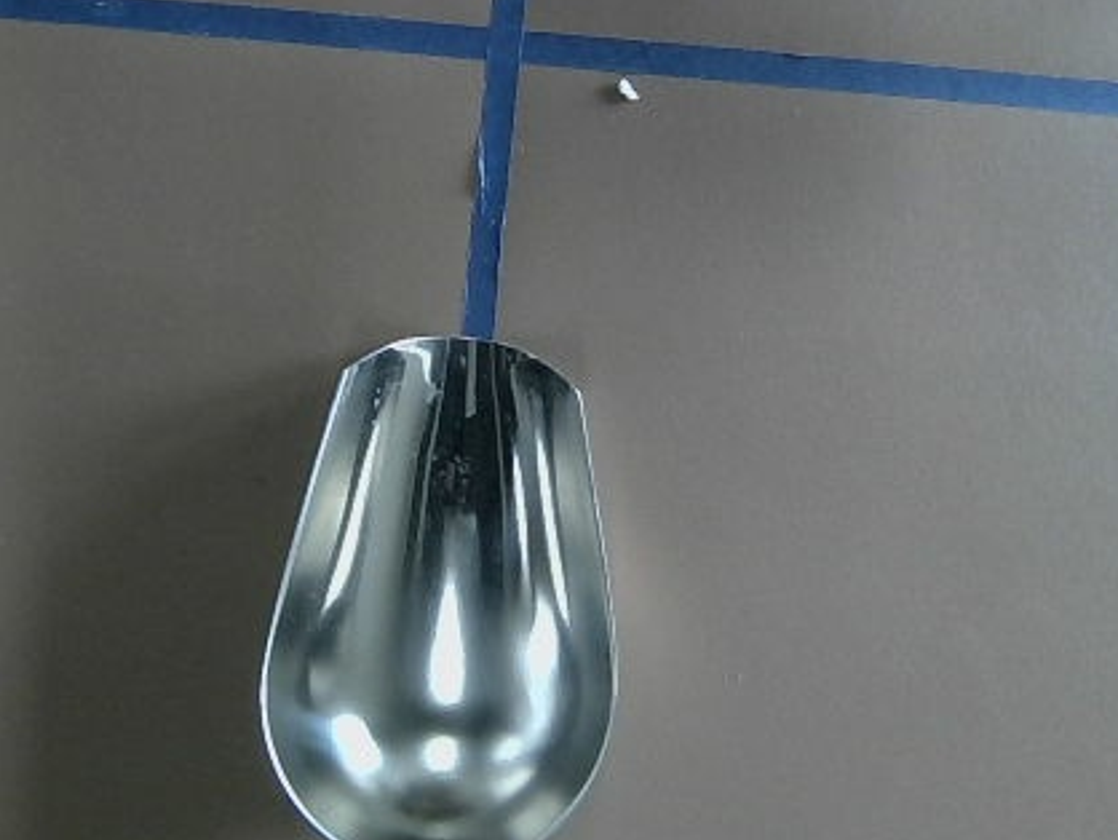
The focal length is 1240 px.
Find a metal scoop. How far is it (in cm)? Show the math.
Location: (439, 656)
Edges: (271, 640), (610, 716)
Span in the image = √((610 - 271)² + (716 - 640)²) = 347 px
True span ≈ 9.7 cm
Depth = focal length × true span / span in the image = 1240 × 9.7 / 347 = 34.7 cm
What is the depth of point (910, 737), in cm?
37.8
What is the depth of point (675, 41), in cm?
37.3
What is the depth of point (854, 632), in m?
0.378
